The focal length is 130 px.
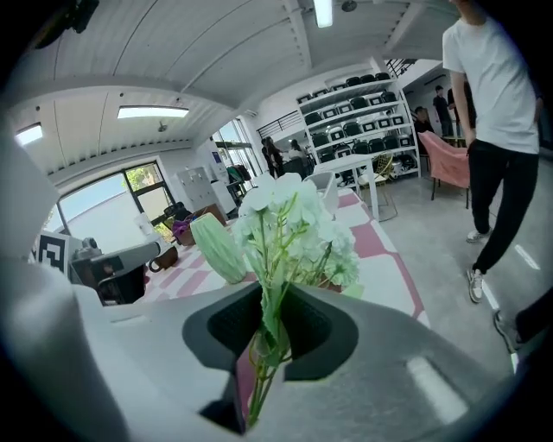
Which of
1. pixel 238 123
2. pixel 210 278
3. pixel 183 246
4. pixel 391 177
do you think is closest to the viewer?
pixel 210 278

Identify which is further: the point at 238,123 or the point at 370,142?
the point at 238,123

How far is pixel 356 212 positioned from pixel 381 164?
256.0 centimetres

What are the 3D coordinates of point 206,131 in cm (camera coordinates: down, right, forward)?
(-244.3, -193.8, 305.3)

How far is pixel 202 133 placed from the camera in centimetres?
310.2

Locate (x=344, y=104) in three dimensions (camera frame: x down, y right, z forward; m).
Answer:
(-1.988, 1.215, 1.681)

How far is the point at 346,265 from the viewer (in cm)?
11.5

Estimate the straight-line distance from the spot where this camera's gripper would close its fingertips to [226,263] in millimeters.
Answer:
107

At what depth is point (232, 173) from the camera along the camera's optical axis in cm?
470.2

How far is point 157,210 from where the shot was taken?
2.685 meters

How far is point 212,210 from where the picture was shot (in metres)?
0.553

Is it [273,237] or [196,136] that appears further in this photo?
[196,136]

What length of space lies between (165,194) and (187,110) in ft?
7.614

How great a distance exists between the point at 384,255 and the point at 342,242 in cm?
8.6

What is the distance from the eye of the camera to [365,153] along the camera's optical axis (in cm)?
198.8

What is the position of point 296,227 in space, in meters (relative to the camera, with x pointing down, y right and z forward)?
(0.008, 0.018, 0.103)

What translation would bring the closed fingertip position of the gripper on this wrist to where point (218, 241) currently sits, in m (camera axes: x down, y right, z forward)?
(-0.019, -0.076, 0.074)

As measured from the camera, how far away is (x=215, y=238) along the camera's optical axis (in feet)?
0.588

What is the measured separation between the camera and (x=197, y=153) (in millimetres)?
3568

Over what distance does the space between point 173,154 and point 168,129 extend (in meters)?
0.803

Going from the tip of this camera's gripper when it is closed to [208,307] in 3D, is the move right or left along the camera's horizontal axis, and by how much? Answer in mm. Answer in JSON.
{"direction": "left", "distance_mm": 31}

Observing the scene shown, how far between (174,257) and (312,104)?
9.366 feet

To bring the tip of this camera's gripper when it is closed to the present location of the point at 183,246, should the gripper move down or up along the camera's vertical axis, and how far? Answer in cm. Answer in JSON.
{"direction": "down", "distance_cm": 8.6}

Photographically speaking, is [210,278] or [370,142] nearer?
[210,278]

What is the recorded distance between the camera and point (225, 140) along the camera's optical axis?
4.933 meters

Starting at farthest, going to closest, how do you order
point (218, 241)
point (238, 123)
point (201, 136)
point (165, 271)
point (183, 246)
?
point (238, 123) → point (201, 136) → point (183, 246) → point (165, 271) → point (218, 241)

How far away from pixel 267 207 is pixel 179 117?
358.0cm
